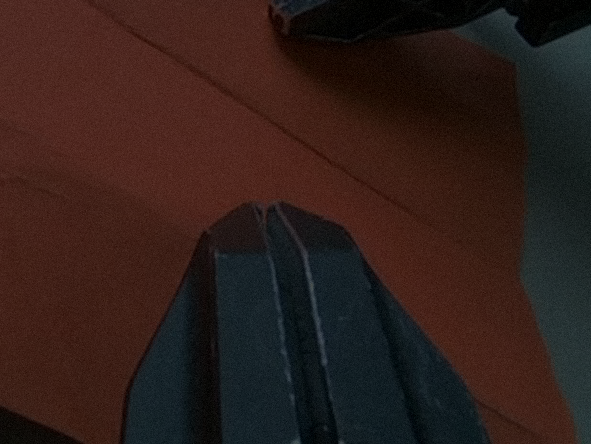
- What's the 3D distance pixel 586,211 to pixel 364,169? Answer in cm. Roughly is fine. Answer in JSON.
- {"answer_cm": 7}
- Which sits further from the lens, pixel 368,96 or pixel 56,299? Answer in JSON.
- {"answer": "pixel 368,96"}
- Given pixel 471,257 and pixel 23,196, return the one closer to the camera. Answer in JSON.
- {"answer": "pixel 23,196"}
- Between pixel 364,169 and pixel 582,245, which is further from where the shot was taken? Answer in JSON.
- {"answer": "pixel 582,245"}
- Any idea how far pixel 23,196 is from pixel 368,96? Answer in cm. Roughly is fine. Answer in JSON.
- {"answer_cm": 8}
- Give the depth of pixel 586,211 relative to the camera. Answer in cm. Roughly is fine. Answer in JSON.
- {"answer_cm": 18}
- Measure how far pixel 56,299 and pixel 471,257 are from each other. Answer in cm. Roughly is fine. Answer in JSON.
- {"answer_cm": 9}
